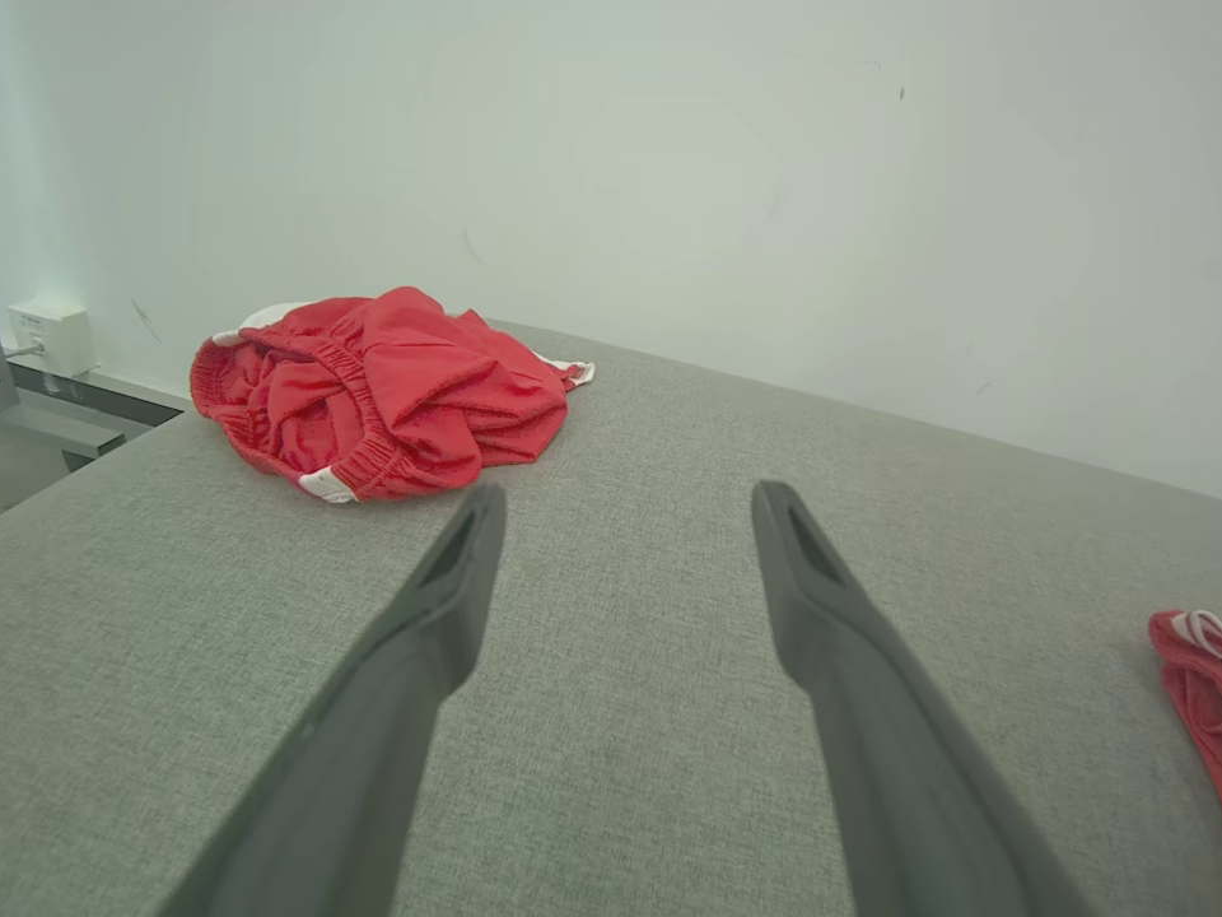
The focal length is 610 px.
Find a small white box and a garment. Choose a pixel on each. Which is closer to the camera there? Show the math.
Small white box: at (51, 322), depth ≈ 75.4 cm
Garment: at (373, 396), depth ≈ 29.5 cm
Comparison: 29.5 < 75.4
Answer: garment
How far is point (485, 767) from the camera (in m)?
0.201
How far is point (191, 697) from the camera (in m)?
0.206
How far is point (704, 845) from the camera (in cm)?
19.2
